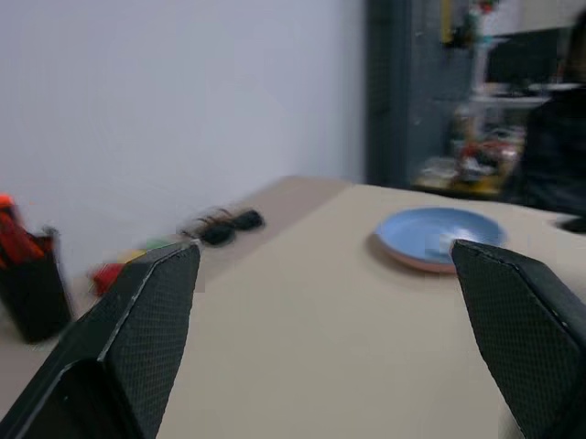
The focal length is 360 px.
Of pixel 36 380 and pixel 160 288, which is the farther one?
pixel 160 288

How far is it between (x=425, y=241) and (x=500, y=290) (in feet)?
1.763

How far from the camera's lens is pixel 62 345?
59 mm

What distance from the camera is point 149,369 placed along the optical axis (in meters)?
0.069

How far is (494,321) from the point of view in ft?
0.268

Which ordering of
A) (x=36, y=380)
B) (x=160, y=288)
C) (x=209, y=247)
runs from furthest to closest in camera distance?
1. (x=209, y=247)
2. (x=160, y=288)
3. (x=36, y=380)

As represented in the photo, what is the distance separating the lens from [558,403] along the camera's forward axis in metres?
0.062

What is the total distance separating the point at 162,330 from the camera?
0.075 meters

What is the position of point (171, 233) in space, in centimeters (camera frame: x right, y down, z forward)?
(-25.1, 2.6, 74.3)

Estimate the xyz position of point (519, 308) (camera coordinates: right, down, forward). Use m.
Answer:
(0.046, 0.018, 0.072)

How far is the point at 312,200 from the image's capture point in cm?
83.1

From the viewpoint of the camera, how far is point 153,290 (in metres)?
0.073

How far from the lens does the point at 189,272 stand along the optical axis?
0.097 m

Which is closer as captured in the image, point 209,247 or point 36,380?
point 36,380

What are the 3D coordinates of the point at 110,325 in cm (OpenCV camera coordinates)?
(-3.1, 1.8, 6.1)

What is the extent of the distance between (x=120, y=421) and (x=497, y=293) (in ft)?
0.264

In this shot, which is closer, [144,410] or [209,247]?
[144,410]

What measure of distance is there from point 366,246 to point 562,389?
0.548 metres

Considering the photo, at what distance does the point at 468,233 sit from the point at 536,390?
59.3cm

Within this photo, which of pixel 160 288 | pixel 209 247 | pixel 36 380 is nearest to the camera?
pixel 36 380

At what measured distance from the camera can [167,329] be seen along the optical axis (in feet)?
0.257
